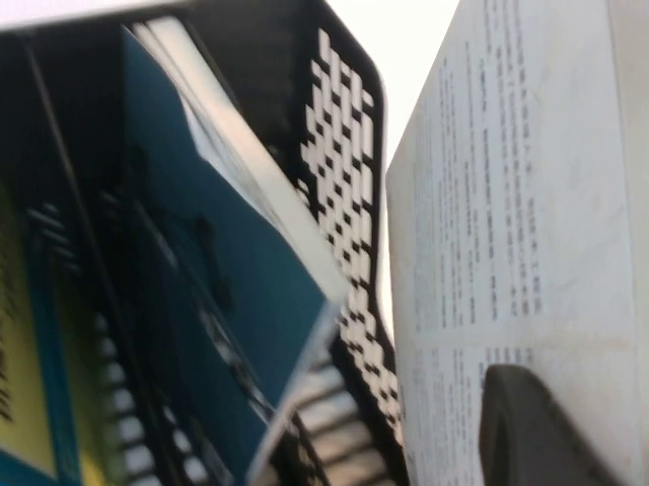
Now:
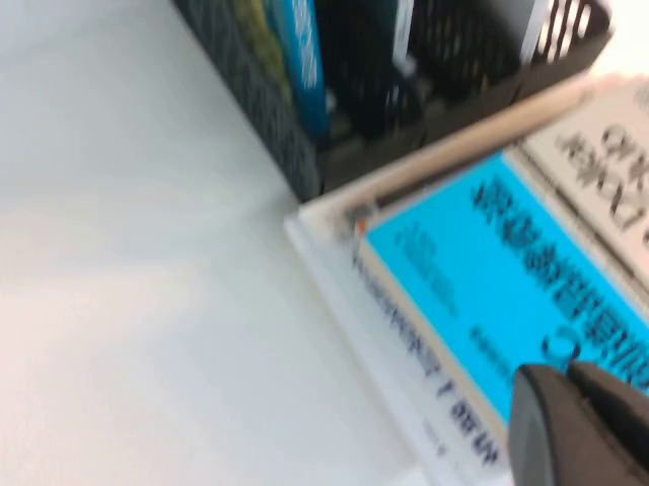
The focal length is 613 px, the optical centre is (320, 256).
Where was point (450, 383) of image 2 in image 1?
out of view
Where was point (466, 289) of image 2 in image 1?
out of view
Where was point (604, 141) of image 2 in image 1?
out of view
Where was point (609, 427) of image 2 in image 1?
on the gripper
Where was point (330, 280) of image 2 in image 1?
out of view
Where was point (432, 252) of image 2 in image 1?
out of view
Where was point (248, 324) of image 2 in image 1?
out of view
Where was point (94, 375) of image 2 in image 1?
out of view
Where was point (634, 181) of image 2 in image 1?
out of view
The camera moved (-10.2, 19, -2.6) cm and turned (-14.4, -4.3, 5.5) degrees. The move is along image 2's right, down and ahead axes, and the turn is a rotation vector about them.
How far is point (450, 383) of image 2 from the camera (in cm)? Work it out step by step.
Same point in image 1: out of view, so can't triangulate
Depth ≈ 37.1 cm
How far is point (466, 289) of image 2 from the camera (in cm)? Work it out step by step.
Same point in image 1: out of view, so can't triangulate
Depth ≈ 36.2 cm
